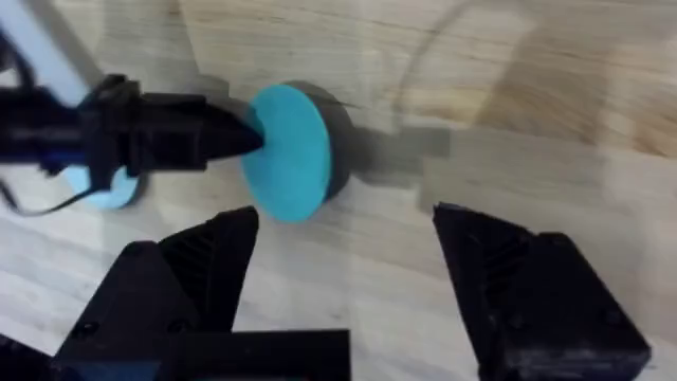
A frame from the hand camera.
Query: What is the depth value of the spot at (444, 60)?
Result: It's about 11.4 inches away.
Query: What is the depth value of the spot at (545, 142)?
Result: It's about 11.1 inches away.
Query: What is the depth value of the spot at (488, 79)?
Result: It's about 11.2 inches away.
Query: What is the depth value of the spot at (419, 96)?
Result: It's about 11.9 inches away.
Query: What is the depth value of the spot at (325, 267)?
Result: It's about 14.8 inches away.
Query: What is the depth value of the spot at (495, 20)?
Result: It's about 10.7 inches away.
